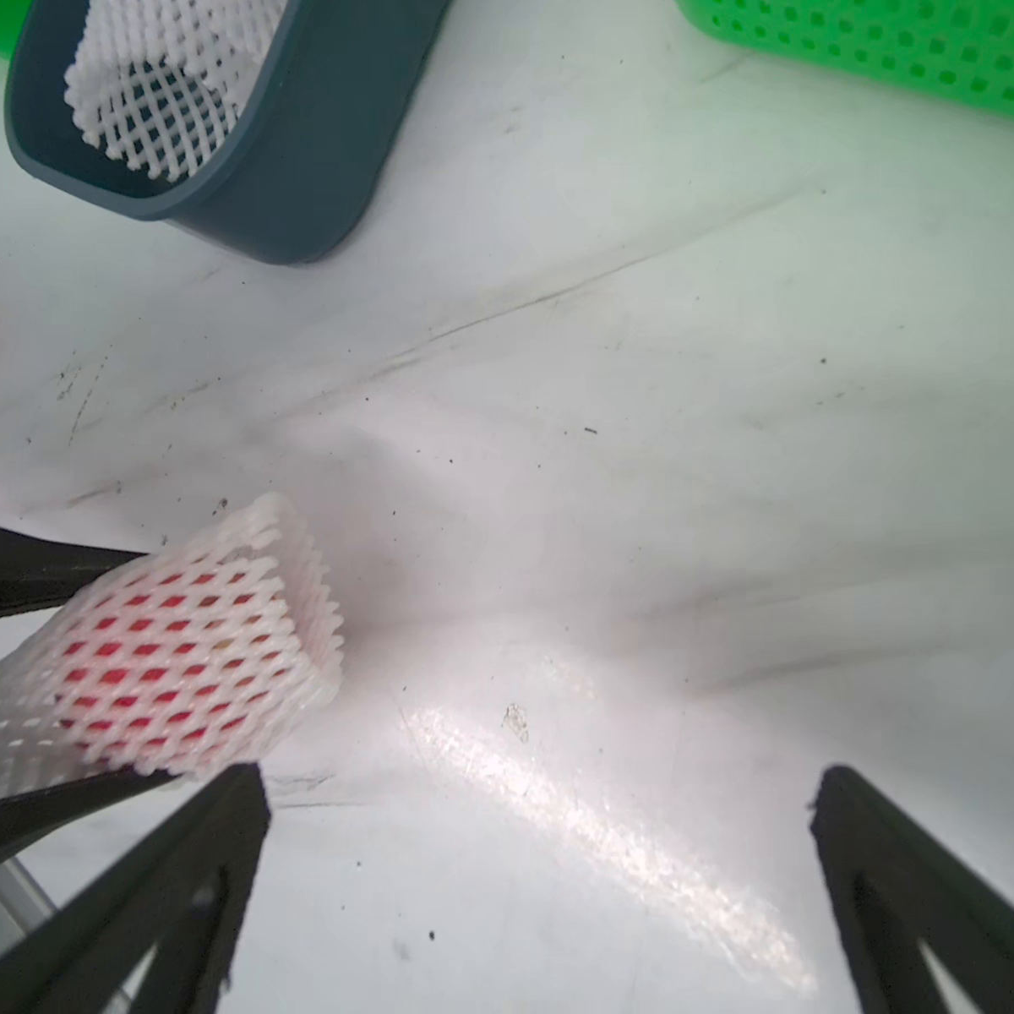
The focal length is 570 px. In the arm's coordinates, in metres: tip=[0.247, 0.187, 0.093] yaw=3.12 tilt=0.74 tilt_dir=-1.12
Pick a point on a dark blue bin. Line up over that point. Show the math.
Dark blue bin: at (278, 195)
Going straight down, the gripper lands at: (647, 717)
Offset right in the image ≈ -0.117 m
Offset up in the image ≈ 0.163 m
Image right, in the arm's axes = (cos(yaw), sin(yaw)) = (cos(3.12), sin(3.12)) = (-1.000, 0.022)
Image up, in the arm's axes = (-sin(yaw), cos(yaw)) = (-0.022, -1.000)
Move = offset right × image right + offset up × image up = -0.117 × (-1.000, 0.022) + 0.163 × (-0.022, -1.000) = (0.113, -0.166) m
Goal = tip + move = (0.247, 0.187) + (0.113, -0.166) = (0.360, 0.021) m
Distance to move = √(0.113² + (-0.166)²) = 0.201 m
Lined up before moving (within 0.02 m)? 0.201 ≥ 0.02, so no
